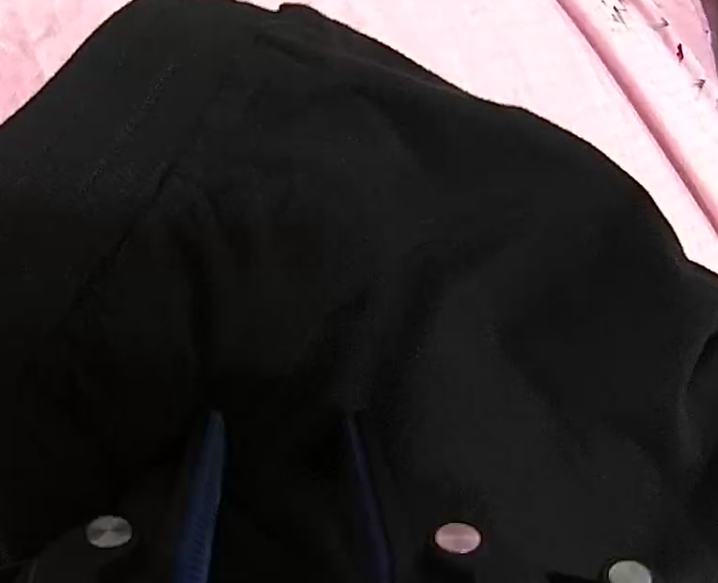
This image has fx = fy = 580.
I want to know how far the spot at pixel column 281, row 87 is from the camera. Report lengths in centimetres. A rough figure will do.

14 centimetres or so.

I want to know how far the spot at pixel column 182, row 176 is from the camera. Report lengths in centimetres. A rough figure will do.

12 centimetres or so.

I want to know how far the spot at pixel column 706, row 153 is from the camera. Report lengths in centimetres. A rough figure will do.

28 centimetres or so.

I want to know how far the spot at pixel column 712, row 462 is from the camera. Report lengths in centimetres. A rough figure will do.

14 centimetres or so.

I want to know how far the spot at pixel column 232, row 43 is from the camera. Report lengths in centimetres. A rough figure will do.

14 centimetres or so.

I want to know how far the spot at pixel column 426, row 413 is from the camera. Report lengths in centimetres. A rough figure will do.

13 centimetres or so.

